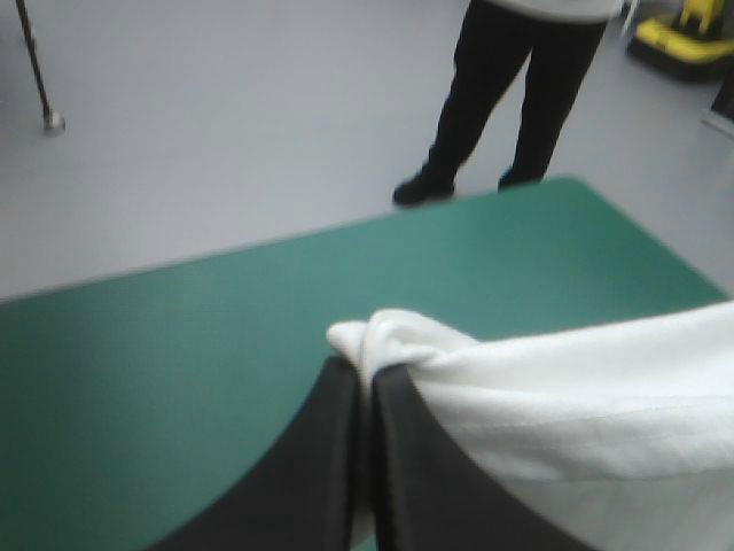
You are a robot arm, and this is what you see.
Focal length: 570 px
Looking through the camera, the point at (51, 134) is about 219.8 centimetres away.
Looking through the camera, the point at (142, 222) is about 183.4 centimetres away.
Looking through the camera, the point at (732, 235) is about 211.8 centimetres away.
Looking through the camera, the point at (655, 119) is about 277.4 centimetres away.
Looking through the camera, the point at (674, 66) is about 310.5 centimetres away.
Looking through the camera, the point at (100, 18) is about 309.5 centimetres away.
